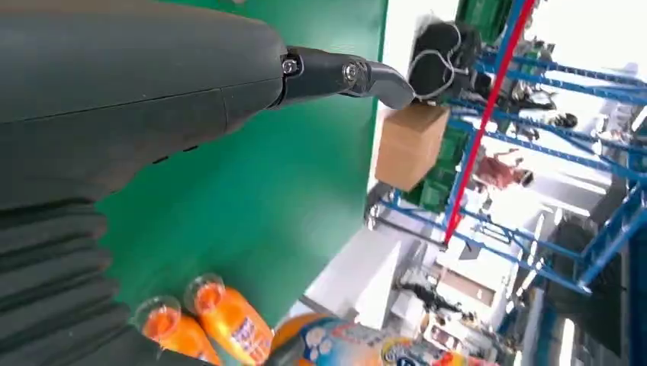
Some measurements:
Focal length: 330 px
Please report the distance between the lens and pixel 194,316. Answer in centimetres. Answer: 46.8
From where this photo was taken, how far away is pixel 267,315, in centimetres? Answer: 68.4
